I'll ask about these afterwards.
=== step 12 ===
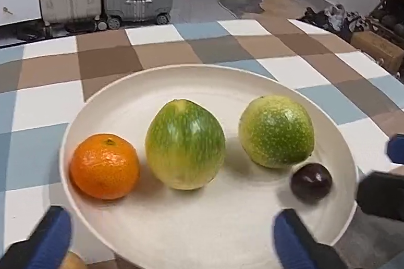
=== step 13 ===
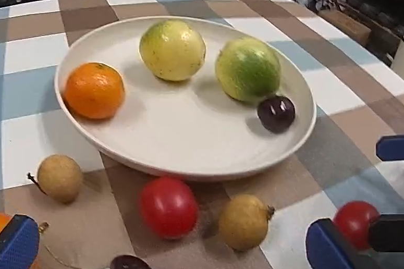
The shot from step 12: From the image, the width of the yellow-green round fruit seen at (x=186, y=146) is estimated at 5 cm.
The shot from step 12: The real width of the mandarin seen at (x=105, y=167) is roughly 5 cm.
